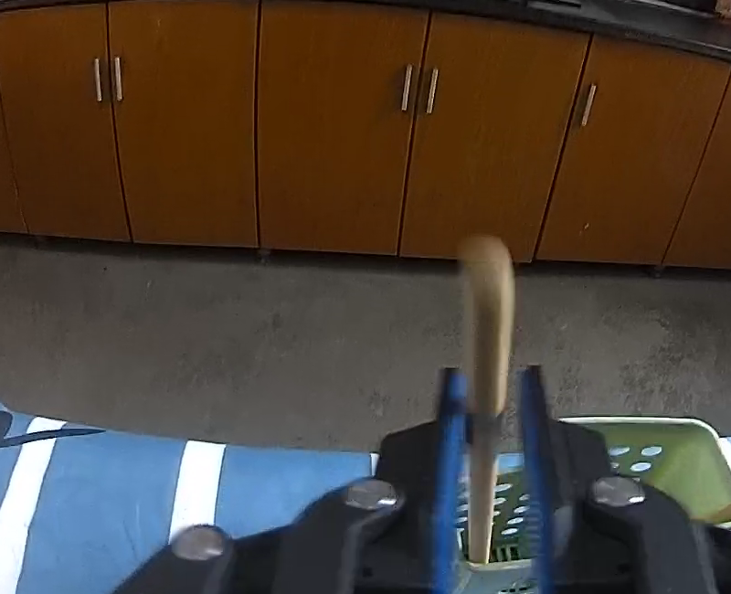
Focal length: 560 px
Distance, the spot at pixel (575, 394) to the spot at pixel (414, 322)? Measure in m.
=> It comes to 0.44 m.
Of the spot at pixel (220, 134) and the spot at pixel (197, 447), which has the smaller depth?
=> The closer one is the spot at pixel (197, 447).
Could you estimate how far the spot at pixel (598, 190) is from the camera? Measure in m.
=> Its depth is about 1.38 m.
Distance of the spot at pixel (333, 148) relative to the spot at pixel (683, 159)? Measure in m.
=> Estimated: 0.93 m.
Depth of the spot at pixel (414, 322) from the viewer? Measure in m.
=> About 1.43 m.
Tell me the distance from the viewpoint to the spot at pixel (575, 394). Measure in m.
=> 1.25 m or so.
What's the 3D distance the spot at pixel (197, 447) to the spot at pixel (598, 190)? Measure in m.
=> Approximately 1.31 m.
